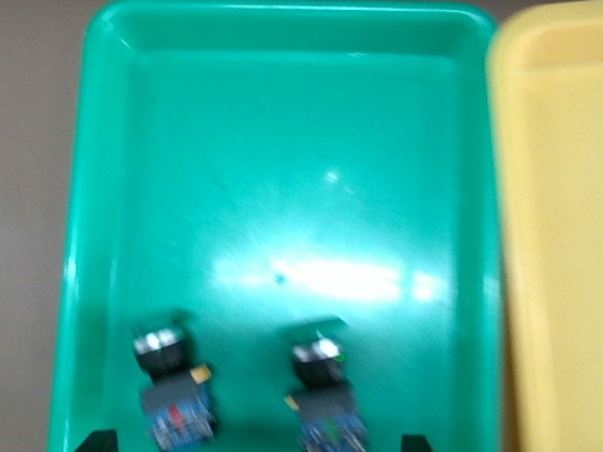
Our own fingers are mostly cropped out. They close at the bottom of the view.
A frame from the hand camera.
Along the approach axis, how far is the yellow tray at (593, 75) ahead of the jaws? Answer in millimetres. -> About 157 mm
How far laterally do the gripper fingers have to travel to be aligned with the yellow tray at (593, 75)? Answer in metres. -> Right: 0.201 m
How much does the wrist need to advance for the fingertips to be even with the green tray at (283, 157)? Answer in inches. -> About 6.2 in
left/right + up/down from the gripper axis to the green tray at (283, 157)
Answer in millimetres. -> Right: 4 mm and up: 114 mm
